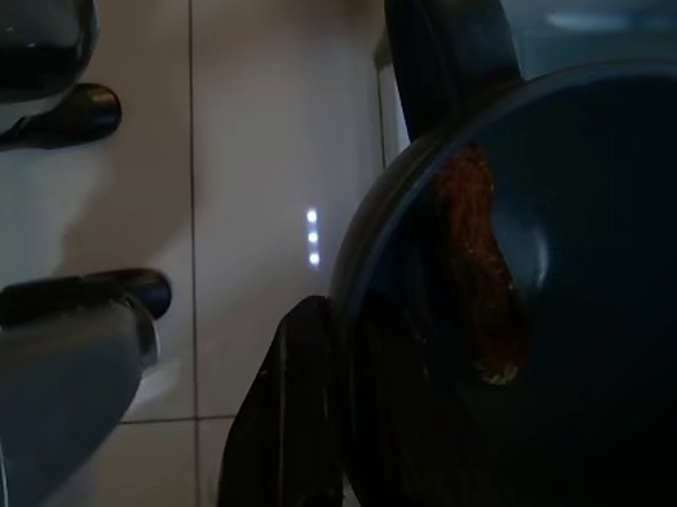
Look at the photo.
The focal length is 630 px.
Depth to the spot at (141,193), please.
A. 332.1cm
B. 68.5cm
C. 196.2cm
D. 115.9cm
B. 68.5cm
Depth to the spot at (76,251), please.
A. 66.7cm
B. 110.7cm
A. 66.7cm
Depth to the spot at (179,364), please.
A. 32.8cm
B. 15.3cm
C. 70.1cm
C. 70.1cm
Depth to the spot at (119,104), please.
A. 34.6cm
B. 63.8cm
B. 63.8cm
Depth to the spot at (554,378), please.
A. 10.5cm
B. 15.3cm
B. 15.3cm
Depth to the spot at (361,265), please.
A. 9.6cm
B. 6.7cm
A. 9.6cm
